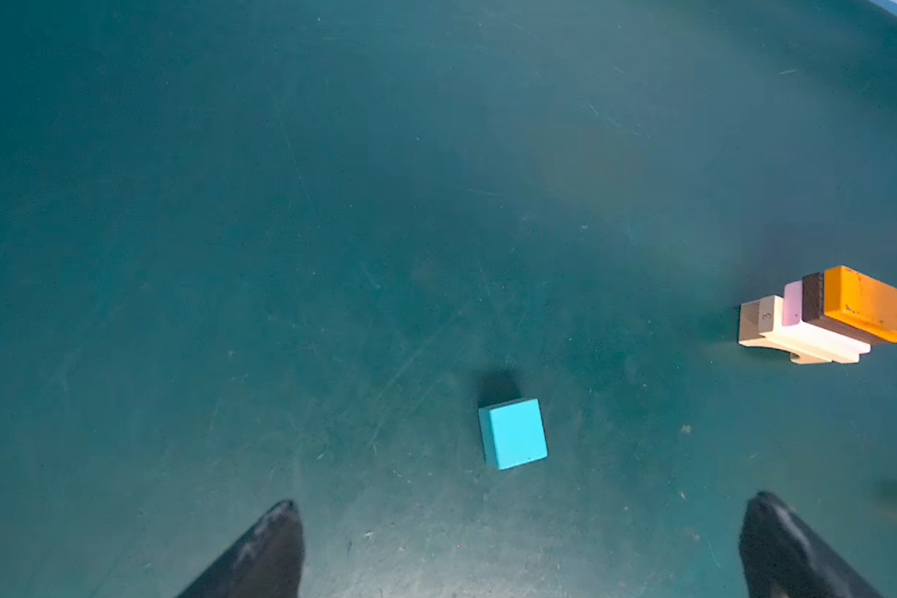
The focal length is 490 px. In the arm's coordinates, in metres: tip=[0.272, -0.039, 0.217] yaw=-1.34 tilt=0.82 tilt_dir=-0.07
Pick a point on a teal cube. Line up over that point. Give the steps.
Teal cube: pixel (514, 434)
Going straight down, the gripper lands at: (404, 444)
Error right in the picture ~ 0.057 m
Error up in the picture ~ 0.005 m
Picture right, in the arm's axes = (cos(yaw), sin(yaw)) = (cos(-1.34), sin(-1.34)) = (0.229, -0.973)
Picture up, in the arm's axes = (-sin(yaw), cos(yaw)) = (0.973, 0.229)
Move = error right * picture right + error up * picture up = 0.057 * (0.229, -0.973) + 0.005 * (0.973, 0.229) = (0.018, -0.054) m
Target = tip + move = (0.272, -0.039) + (0.018, -0.054) = (0.290, -0.093) m
Distance to move = sqrt(0.018**2 + (-0.054)**2) = 0.057 m
Lined up before moving (within 0.02 m)? 0.057 >= 0.02, so no
